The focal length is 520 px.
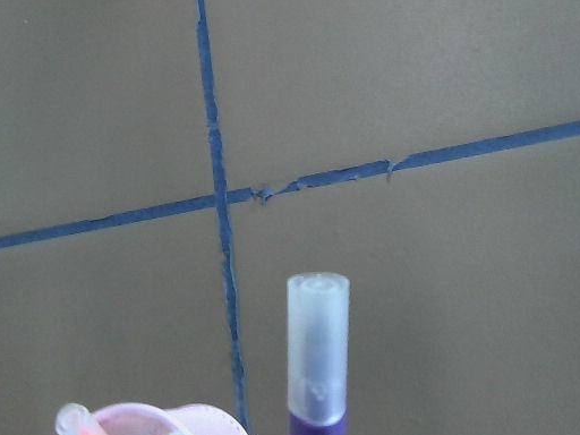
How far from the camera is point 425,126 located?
1.239 feet

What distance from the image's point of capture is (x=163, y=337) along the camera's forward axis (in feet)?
1.203

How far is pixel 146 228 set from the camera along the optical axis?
39.5 cm

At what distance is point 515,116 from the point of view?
14.47 inches

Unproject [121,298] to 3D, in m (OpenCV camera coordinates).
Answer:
(-0.124, 0.060, 0.381)

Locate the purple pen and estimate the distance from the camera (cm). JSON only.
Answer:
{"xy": [318, 387], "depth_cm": 13.9}

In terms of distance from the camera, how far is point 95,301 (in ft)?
1.260

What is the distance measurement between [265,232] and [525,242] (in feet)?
0.562

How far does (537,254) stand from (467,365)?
8.3 centimetres

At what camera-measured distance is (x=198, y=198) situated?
39.4 centimetres

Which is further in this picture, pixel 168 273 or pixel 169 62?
pixel 169 62

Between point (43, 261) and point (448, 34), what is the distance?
13.99 inches

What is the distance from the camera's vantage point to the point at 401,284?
34.7 centimetres

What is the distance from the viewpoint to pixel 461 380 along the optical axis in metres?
0.324

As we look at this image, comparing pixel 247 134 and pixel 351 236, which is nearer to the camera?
pixel 351 236

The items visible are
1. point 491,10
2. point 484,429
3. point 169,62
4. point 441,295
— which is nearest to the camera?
point 484,429

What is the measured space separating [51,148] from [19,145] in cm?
3.3

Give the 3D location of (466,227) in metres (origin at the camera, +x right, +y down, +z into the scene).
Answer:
(0.116, 0.006, 0.351)
